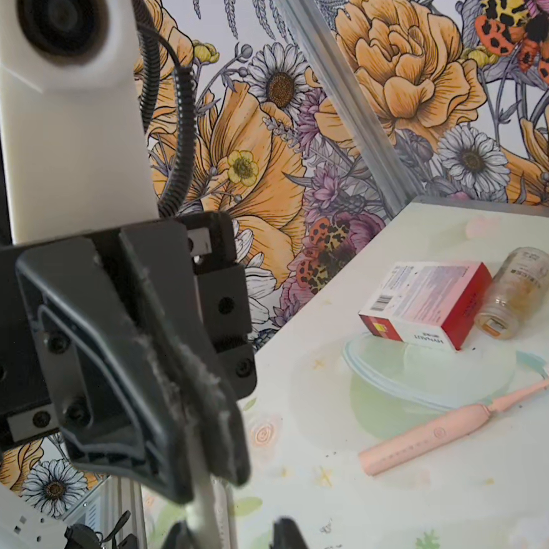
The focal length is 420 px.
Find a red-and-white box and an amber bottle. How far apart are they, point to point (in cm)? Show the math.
Red-and-white box: at (425, 303), depth ~ 52.3 cm
Amber bottle: at (516, 291), depth ~ 46.2 cm
Difference across the image ~ 7.3 cm
Depth difference = 52.3 - 46.2 = 6.1 cm
Straight-line distance = sqrt(difference across the image**2 + depth difference**2) = sqrt(7.3**2 + 6.1**2) = 9.5 cm
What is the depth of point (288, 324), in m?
0.78
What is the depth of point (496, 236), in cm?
58.8
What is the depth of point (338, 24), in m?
0.67
